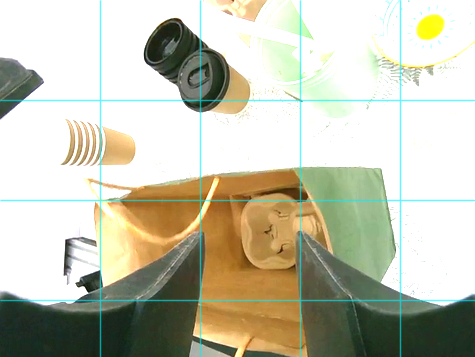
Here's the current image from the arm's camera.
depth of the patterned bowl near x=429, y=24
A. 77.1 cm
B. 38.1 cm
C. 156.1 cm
B
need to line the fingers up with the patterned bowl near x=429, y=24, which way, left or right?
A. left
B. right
B
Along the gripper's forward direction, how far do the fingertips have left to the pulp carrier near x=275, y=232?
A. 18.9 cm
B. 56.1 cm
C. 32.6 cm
A
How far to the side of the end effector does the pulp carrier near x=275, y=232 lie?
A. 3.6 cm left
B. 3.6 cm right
B
